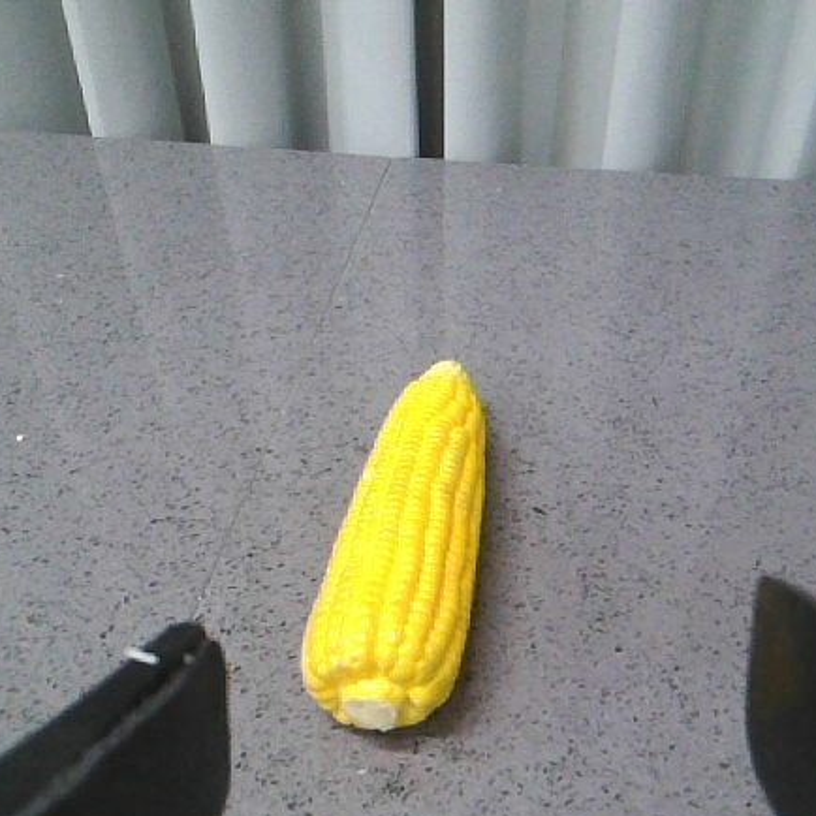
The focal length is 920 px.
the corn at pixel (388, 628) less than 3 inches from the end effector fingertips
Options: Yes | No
No
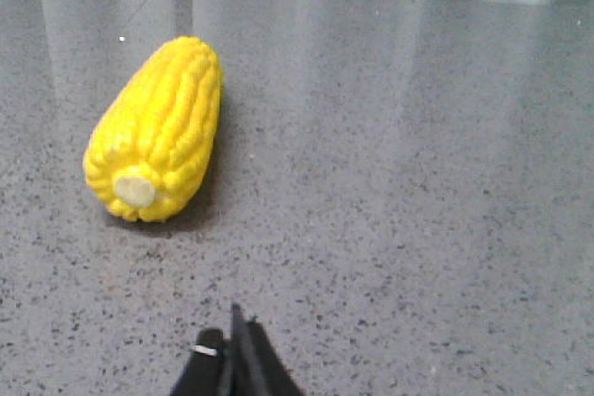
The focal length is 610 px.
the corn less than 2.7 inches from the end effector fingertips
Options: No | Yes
No
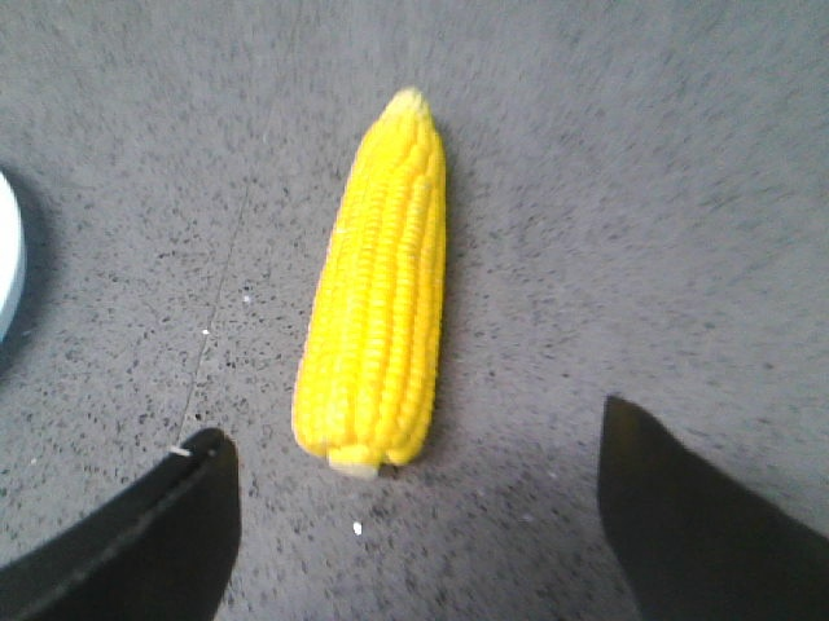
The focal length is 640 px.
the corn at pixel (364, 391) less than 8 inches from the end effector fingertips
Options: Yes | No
Yes
